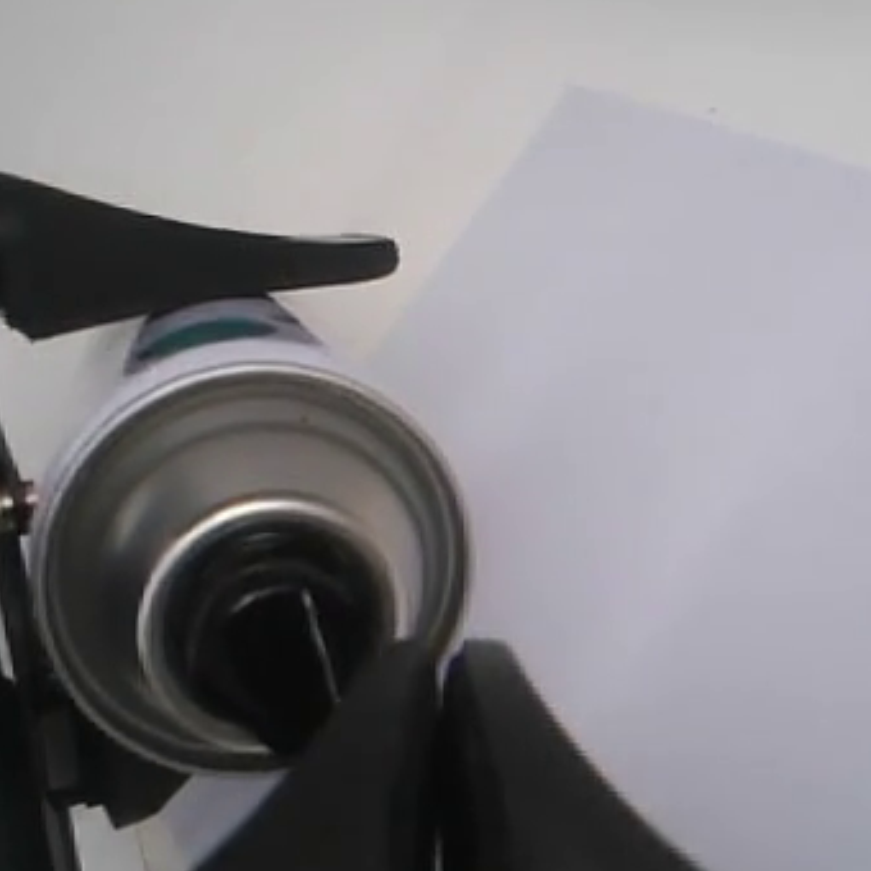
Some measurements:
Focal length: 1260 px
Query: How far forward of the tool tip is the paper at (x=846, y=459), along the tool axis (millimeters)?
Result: 113 mm in the pointing direction.
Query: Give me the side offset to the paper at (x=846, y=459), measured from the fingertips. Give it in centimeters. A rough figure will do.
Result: 8 cm right, approximately.
